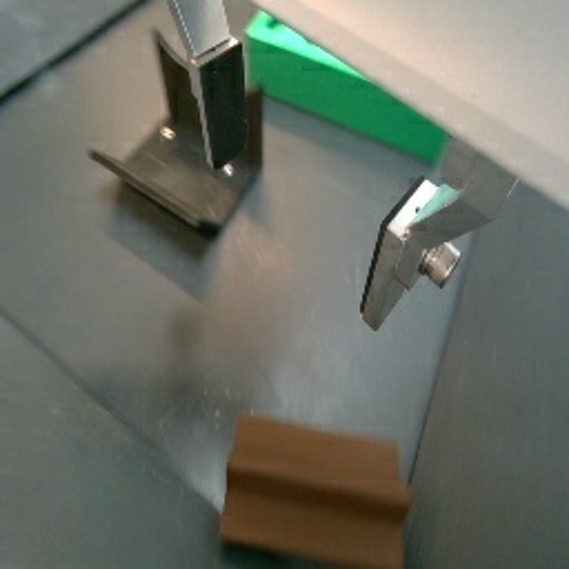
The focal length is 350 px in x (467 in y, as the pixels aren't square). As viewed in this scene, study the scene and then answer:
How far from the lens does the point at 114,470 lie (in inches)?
8.00

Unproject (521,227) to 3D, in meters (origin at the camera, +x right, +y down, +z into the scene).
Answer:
(0.205, -0.036, 0.289)

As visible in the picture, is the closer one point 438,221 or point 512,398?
point 438,221

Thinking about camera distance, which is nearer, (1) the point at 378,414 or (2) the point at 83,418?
(2) the point at 83,418

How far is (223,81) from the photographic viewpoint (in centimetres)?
14.1

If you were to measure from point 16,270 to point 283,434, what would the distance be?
0.833ft

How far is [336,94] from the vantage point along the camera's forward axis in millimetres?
375

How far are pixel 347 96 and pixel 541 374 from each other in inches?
10.45

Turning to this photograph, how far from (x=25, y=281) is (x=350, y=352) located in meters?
0.273

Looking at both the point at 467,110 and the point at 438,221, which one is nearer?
the point at 467,110

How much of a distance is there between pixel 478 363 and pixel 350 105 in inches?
9.41

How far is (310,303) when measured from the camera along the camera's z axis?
0.292 meters

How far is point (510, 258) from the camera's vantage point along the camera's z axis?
277mm

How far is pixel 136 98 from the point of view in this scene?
40.1 centimetres

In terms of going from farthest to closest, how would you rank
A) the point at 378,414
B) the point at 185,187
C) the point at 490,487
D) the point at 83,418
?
the point at 185,187 → the point at 378,414 → the point at 83,418 → the point at 490,487

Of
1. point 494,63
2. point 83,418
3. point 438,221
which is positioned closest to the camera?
point 494,63

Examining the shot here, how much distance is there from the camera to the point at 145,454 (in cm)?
22.1

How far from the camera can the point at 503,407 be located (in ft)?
0.694

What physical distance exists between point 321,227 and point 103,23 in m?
0.374

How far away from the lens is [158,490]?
20.5 centimetres

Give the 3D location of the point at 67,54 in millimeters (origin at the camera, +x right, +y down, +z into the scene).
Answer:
(-264, -216, 431)

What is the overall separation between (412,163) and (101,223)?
318mm

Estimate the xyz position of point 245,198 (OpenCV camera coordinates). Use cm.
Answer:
(-3.2, -6.3, 34.0)
